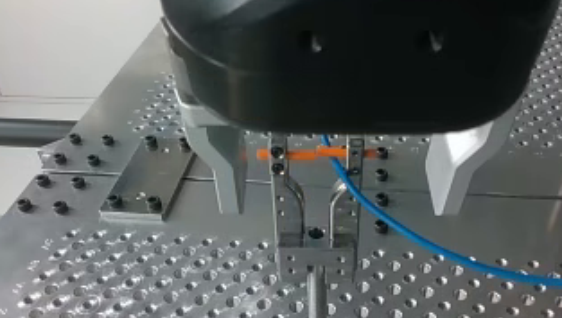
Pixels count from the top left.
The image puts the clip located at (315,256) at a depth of 20.9 centimetres.
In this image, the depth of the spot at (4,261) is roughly 38.1 centimetres.
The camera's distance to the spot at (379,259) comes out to 36.1 centimetres.
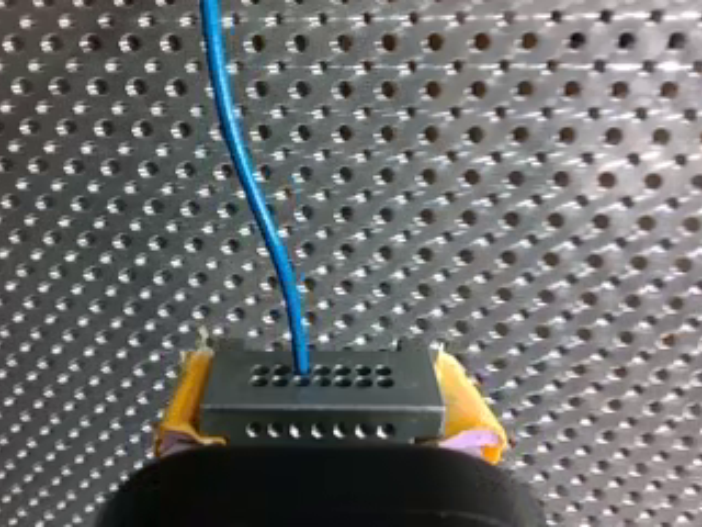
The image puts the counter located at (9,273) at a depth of 36.3 centimetres.
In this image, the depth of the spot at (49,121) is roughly 32.8 centimetres.
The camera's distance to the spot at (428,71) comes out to 30.1 centimetres.
